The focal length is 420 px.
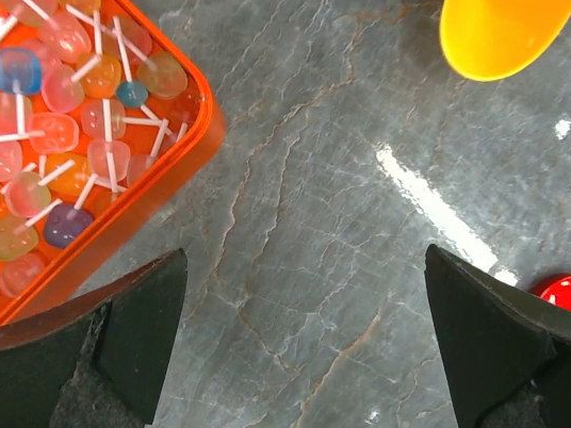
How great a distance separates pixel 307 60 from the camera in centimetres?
22.6

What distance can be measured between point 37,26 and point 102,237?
0.381 ft

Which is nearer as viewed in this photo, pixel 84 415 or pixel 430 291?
pixel 84 415

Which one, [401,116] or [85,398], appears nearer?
[85,398]

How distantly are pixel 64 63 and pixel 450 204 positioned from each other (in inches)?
8.54

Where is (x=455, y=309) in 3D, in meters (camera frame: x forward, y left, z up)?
(0.117, -0.049, -0.027)

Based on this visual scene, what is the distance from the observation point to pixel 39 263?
21.7 cm

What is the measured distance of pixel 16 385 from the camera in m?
0.067

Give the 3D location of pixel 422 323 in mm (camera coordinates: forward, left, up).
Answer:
(232, -77, -62)

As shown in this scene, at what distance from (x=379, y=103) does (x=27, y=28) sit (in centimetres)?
18.5

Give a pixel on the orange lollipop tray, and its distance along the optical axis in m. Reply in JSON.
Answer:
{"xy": [192, 152], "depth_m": 0.185}

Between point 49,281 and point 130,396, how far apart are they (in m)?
0.093

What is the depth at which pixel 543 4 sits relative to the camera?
0.639 ft

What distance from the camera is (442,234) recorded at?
0.758 ft

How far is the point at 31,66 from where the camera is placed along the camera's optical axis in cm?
20.9

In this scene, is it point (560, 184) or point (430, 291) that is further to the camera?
point (560, 184)

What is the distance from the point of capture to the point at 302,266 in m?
0.228

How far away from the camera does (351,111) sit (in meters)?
0.227
